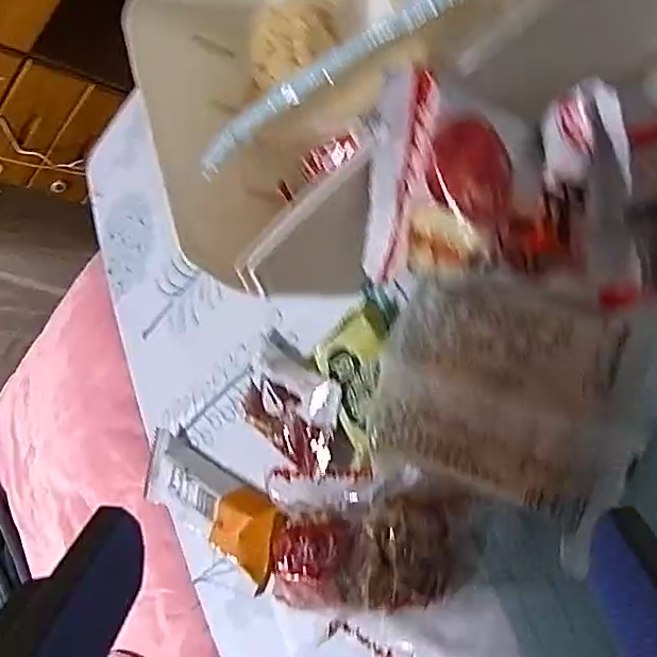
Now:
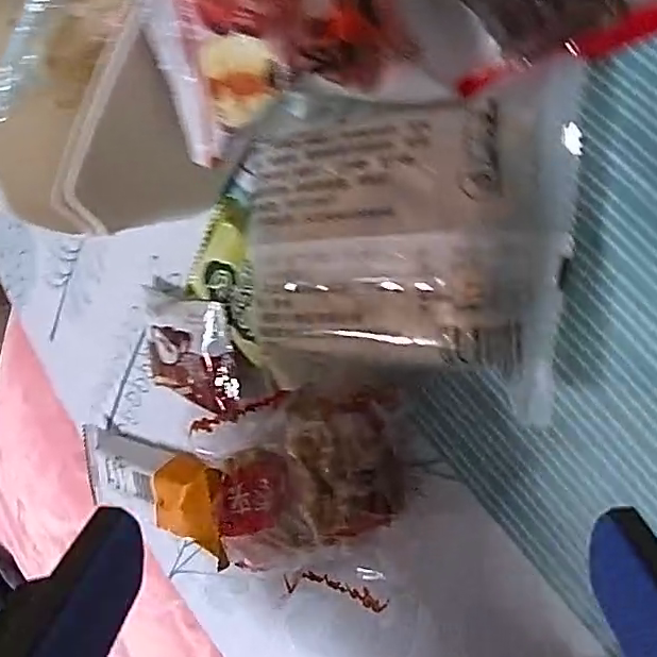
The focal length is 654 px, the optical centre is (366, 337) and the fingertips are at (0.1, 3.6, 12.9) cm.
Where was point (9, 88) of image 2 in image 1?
[222, 152]
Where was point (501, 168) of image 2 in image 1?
[615, 379]
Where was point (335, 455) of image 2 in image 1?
[404, 543]
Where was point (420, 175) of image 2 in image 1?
[553, 365]
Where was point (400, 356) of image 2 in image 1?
[486, 490]
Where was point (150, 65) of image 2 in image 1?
[362, 188]
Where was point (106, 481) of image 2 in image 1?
[167, 485]
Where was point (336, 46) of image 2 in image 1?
[529, 248]
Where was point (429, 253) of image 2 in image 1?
[539, 426]
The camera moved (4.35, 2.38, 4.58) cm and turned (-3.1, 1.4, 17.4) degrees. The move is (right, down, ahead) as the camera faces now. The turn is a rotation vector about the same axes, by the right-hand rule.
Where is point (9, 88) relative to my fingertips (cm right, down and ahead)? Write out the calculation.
Same point in image 1: (222, 152)
Lens distortion: too large to triangulate
Depth by eye ~ 20.5 cm
Right of the camera ~ -13.3 cm
Down from the camera ~ -9.3 cm
Offset = (right, down, depth) - fingertips = (-13.3, -9.3, 20.5) - (0.1, 3.6, 12.9) = (-13.4, -12.9, 7.6) cm
Between the fingers? no
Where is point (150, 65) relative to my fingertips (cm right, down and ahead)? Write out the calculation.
Same point in image 1: (362, 188)
Lens distortion: too large to triangulate
Depth by eye ~ 19.0 cm
Right of the camera ~ -7.0 cm
Down from the camera ~ -8.8 cm
Offset = (right, down, depth) - fingertips = (-7.0, -8.8, 19.0) - (0.1, 3.6, 12.9) = (-7.1, -12.4, 6.1) cm
Between the fingers? no
